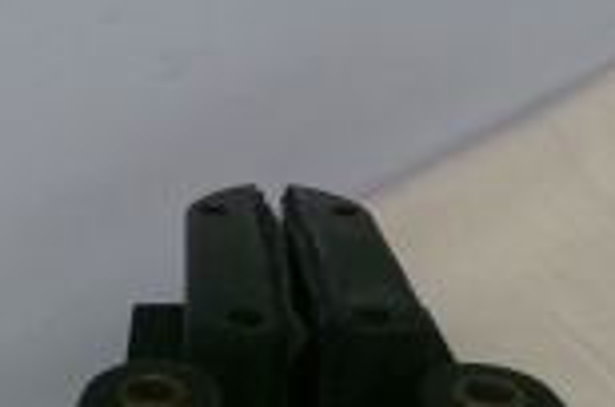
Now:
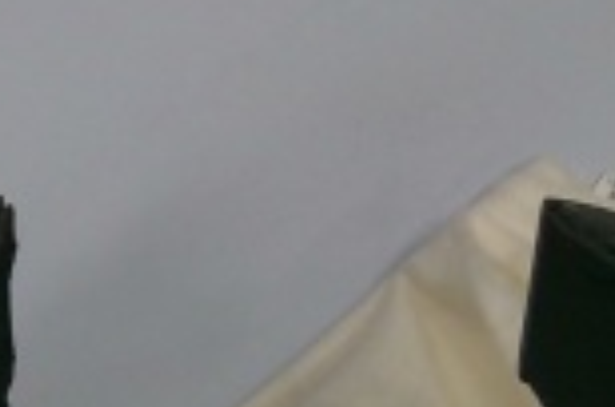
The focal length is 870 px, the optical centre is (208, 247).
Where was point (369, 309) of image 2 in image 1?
out of view
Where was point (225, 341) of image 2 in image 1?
[481, 78]
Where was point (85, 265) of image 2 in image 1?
[335, 4]
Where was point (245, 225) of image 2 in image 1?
out of view
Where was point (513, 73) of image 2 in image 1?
out of view
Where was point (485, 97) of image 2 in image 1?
out of view
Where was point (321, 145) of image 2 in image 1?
out of view
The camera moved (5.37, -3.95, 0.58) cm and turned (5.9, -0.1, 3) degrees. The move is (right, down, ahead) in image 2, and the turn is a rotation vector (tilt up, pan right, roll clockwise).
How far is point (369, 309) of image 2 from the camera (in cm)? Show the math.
Same point in image 1: out of view, so can't triangulate
Estimated depth ≈ 18.4 cm
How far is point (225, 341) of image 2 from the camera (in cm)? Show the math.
Same point in image 1: (481, 78)
Lens distortion: small
Without the rotation = (481, 78) rotated by (-5.9, 0.1, -3) degrees = (472, 156)
Shift in x = 472 − 225 = 247 px
Pixels from centre = 472 − 208 = 264 px
Depth = (focal length × move right − pixels from centre × move ahead) ÷ shift = (870 × 5.37 − 264 × 0.58) ÷ 247 = (4671.9 − 153.12) ÷ 247 = 4518.78 ÷ 247 = 18.3 cm
